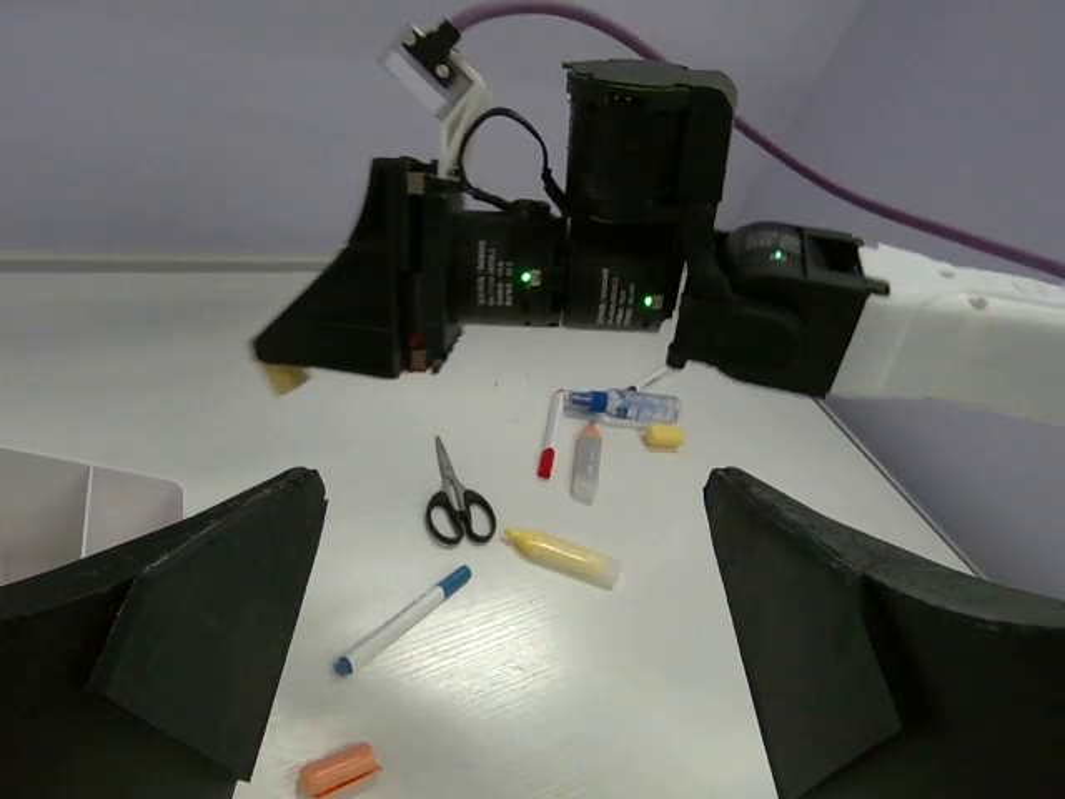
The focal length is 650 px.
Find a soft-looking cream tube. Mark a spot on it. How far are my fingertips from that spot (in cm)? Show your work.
Where the fingertips would meet: at (511, 480), depth ≈ 14.9 cm
Soft-looking cream tube: at (571, 558), depth ≈ 54.1 cm
Forward = object depth - fingertip depth = 54.1 - 14.9 = 39.2 cm
Right of the fingertips ≈ 3.4 cm
Down from the fingertips ≈ 10.8 cm
Total distance = √(forward² + right² + down²) = √(39.2² + 3.4² + 10.8²) = 40.8 cm
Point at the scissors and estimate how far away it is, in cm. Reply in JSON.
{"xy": [456, 500], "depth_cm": 55.1}
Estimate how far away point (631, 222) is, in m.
0.282
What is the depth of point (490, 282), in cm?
30.0
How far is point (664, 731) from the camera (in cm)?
47.2
